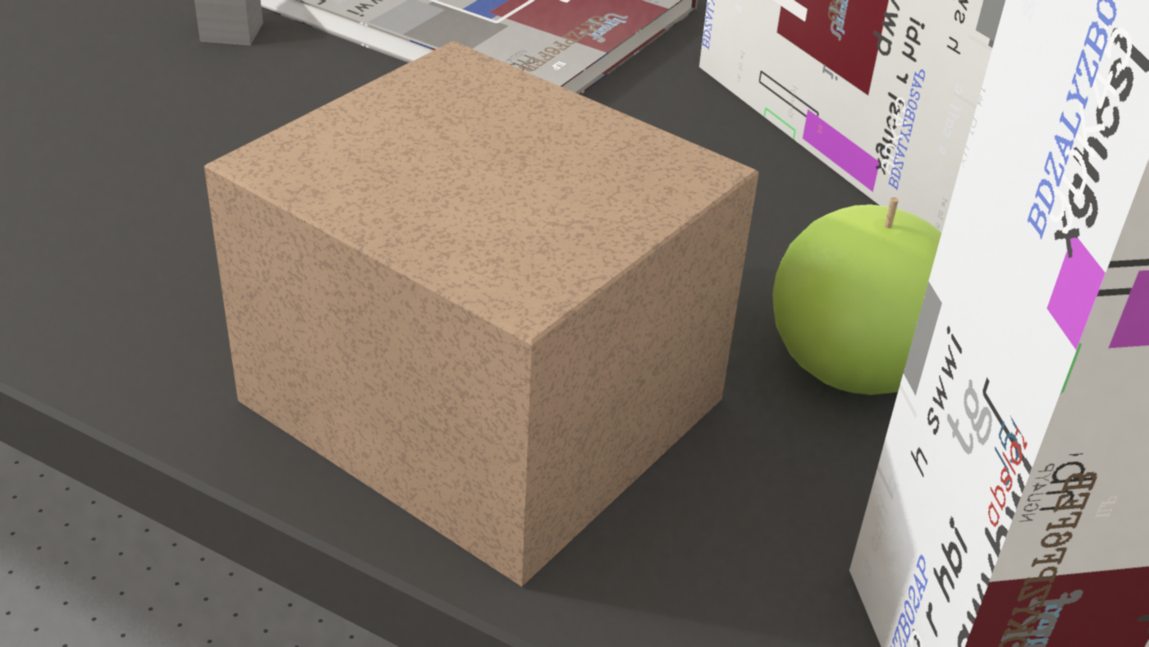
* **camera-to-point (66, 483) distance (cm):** 128.2
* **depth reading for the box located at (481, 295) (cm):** 32.8
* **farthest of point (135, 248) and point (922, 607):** point (135, 248)
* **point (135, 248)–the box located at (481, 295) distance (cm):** 21.0
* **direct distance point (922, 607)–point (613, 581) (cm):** 8.7
